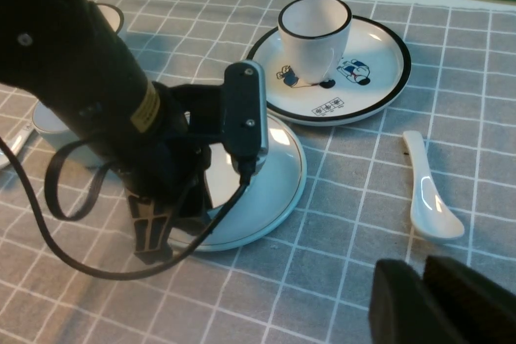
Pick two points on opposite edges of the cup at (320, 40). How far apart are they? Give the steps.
Physical size ≈ 7.5 cm
Edges: (278, 30), (345, 46)
Size in pixels = √((345 − 278)² + (46 − 30)²) = 69 px
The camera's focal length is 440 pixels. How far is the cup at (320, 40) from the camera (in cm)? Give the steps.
Distance from the camera = focal length × physical size / size in pixels = 440 × 7.5 / 69 = 47.8 cm
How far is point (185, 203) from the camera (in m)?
0.338
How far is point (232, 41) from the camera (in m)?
0.611
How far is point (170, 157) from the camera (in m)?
0.311
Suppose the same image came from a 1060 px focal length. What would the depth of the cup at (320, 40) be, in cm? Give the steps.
Distance from the camera = focal length × physical size / size in pixels = 1060 × 7.5 / 69 = 115.2 cm
